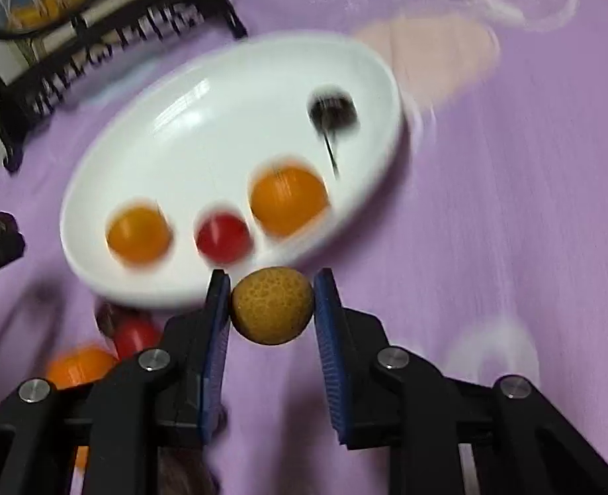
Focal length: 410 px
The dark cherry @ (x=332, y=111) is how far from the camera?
24.6 cm
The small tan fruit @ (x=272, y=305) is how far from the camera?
11.3 cm
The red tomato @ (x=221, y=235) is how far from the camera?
20.9 cm
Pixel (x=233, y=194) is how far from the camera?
26.3 cm
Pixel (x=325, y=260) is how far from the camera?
21.7 cm
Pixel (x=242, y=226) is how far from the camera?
21.5 cm
